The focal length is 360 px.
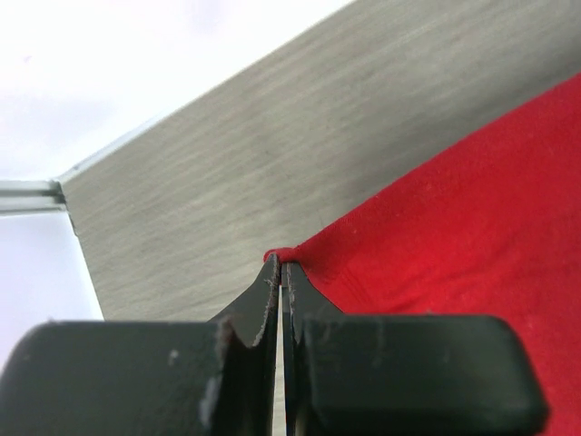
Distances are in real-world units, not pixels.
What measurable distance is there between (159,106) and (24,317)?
249 mm

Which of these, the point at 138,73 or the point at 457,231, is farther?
the point at 138,73

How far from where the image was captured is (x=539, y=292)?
0.223 m

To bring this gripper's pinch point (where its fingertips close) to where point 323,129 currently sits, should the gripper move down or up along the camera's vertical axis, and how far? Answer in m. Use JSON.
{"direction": "up", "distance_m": 0.083}

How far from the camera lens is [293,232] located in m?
0.274

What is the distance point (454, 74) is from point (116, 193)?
308 millimetres

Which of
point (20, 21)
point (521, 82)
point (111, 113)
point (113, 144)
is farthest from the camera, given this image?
point (113, 144)

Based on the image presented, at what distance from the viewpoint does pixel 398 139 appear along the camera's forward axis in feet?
0.776

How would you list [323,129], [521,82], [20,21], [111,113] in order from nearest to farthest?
[20,21] → [521,82] → [323,129] → [111,113]

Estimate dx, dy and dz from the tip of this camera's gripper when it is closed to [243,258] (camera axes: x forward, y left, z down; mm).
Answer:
(145, 36, 13)

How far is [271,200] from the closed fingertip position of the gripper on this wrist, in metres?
0.134

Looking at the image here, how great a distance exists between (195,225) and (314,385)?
11.45 inches

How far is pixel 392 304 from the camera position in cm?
25.6

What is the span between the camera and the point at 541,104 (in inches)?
7.95

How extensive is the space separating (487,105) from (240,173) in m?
0.179

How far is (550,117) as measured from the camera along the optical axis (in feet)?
0.667

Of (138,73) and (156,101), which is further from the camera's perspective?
(156,101)

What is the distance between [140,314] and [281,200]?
0.193 metres

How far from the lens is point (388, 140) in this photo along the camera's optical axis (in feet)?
0.785

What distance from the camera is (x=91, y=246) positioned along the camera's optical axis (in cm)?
36.9

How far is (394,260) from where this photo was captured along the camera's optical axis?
9.88 inches

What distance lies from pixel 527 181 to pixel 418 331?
0.227m

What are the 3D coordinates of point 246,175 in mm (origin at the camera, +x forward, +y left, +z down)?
(286, 36, -35)

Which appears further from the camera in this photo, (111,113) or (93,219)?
(93,219)

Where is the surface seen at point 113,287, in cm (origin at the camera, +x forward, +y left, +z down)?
(36.0, 18.0, 6.9)

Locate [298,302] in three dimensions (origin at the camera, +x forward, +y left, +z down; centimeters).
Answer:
(9.4, -0.2, 2.2)

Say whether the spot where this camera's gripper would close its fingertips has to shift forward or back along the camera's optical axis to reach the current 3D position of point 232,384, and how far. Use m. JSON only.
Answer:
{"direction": "back", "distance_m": 0.109}
